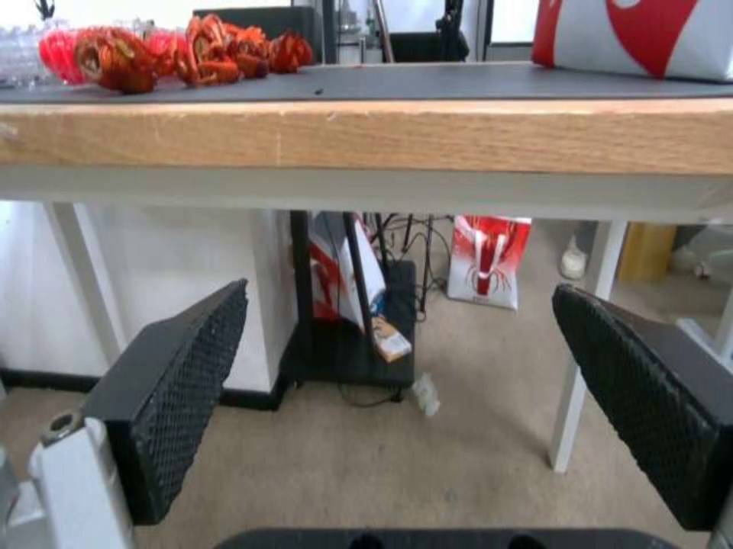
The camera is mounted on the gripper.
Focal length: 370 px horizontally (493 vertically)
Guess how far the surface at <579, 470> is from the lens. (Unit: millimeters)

985 millimeters

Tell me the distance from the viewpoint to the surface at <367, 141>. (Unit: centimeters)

18.2 centimeters

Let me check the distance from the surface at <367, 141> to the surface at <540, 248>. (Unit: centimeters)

200.6 centimeters

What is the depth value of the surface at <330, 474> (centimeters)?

98.0 centimeters

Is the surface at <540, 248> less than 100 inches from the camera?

yes

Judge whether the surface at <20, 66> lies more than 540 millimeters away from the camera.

no

